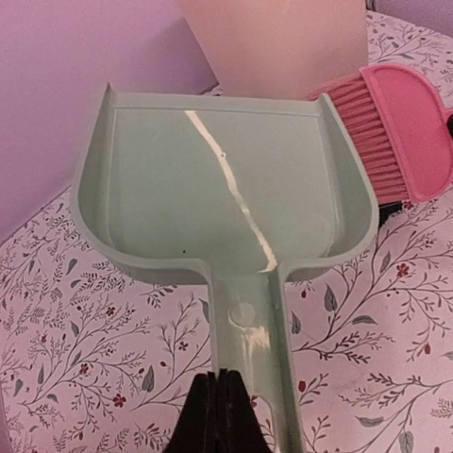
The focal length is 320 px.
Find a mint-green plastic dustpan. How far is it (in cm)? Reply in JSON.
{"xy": [241, 197], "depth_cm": 16.3}
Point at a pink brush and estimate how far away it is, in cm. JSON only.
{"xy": [394, 113], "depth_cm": 21.2}
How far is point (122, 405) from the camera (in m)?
0.336
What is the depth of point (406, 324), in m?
0.278
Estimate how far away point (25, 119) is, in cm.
52.8
